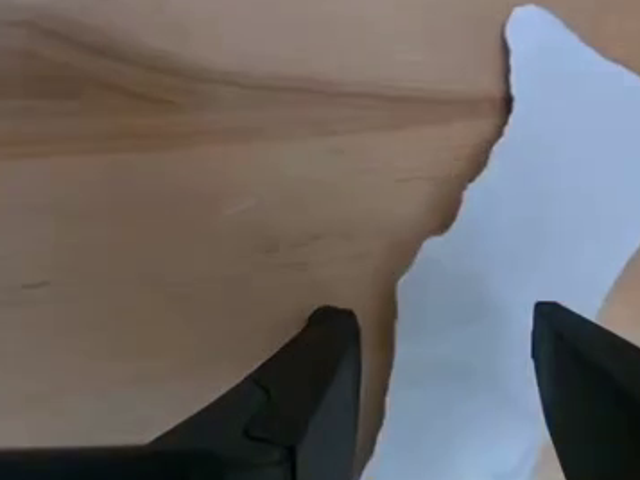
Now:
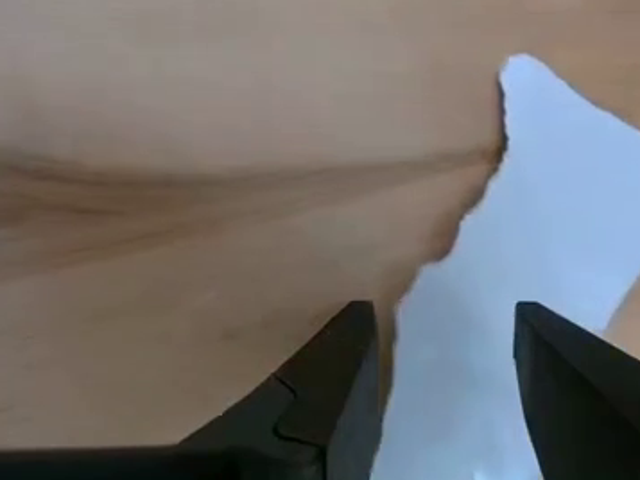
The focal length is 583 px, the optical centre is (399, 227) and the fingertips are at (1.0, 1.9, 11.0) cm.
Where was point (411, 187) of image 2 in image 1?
[422, 131]
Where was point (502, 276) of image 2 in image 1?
[505, 252]
